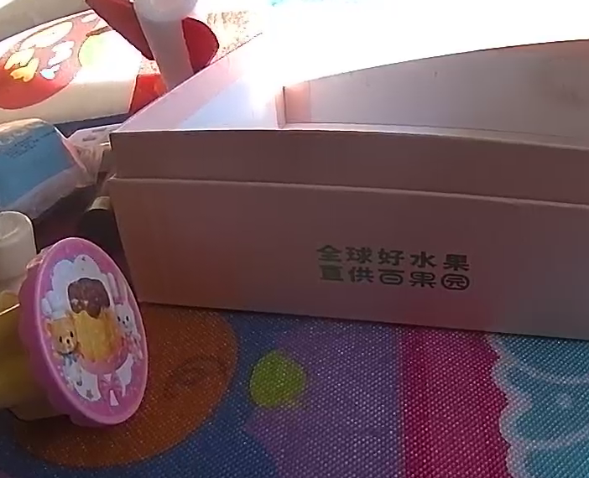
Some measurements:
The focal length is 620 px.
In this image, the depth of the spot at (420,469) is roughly 159 mm.
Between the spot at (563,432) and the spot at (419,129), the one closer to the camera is the spot at (563,432).
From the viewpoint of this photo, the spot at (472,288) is 197 mm away.
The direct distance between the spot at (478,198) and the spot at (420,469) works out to 81 mm.
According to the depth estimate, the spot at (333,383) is 192 mm from the camera.
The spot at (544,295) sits 189 mm from the camera.
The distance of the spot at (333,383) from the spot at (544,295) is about 74 mm.
